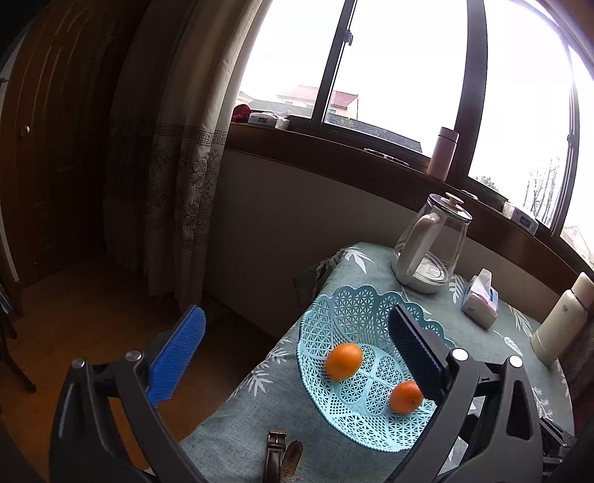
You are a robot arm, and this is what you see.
In the real scene, the spot at pixel [144, 104] and the spot at pixel [460, 246] are separated by 131.4 centimetres, point to point.
Depth-wise, of the spot at pixel [271, 79] and the spot at pixel [323, 61], the nearer is the spot at pixel [323, 61].
The direct distance between the spot at pixel [271, 79] and the spot at pixel [239, 182] works out to 48.0 centimetres.
From the viewpoint, the spot at pixel [239, 182] is farther than the spot at pixel [460, 246] by approximately 44.3 centimetres.
